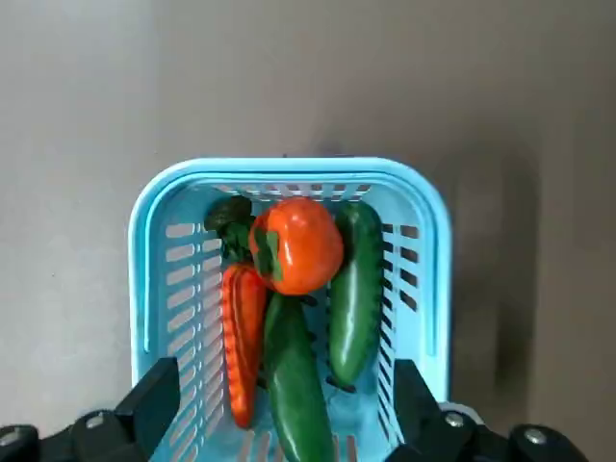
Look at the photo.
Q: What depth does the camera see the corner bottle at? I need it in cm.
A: I don't see the corner bottle anywhere in the frame.
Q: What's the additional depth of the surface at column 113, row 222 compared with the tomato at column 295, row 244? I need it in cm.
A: Approximately 8.6 cm
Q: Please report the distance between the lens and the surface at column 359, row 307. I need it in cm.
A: Approximately 33.8 cm
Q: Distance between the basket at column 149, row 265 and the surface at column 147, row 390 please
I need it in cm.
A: Approximately 13.7 cm
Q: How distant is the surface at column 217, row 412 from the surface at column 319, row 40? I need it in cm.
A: Approximately 37.3 cm
